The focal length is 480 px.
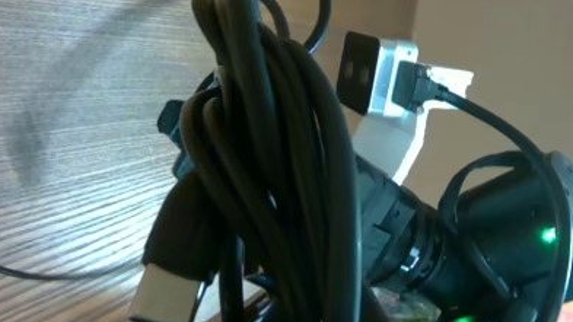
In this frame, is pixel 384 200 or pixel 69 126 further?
pixel 69 126

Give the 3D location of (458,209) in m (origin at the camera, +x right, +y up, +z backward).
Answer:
(0.099, -0.028, -0.266)

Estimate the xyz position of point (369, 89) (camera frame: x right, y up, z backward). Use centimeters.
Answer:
(4.2, 3.6, -23.1)

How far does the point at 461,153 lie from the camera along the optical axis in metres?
0.839

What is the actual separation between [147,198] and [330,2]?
307 millimetres

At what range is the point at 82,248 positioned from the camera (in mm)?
368

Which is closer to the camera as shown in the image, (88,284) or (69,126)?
(69,126)

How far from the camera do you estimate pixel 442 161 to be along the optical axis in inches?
33.92

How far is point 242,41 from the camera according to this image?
9.0 cm

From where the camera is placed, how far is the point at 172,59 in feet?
1.263

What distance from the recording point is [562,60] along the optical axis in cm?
71.5

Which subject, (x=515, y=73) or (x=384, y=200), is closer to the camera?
(x=384, y=200)

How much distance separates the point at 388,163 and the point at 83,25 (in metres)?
0.219

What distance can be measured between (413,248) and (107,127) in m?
0.233

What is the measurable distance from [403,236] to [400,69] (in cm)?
8.6

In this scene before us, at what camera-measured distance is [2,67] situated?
282 mm

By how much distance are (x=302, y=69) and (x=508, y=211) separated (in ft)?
0.637

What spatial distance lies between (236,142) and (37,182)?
27.3cm

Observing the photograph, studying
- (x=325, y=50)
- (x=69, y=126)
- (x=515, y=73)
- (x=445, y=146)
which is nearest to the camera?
(x=69, y=126)

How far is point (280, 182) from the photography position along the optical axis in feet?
0.295

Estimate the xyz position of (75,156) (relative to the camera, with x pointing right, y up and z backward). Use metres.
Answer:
(-0.144, 0.004, -0.339)

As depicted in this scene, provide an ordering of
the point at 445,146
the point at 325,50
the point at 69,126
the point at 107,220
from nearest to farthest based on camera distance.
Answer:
the point at 69,126 < the point at 107,220 < the point at 325,50 < the point at 445,146

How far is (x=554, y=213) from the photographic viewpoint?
0.732 ft
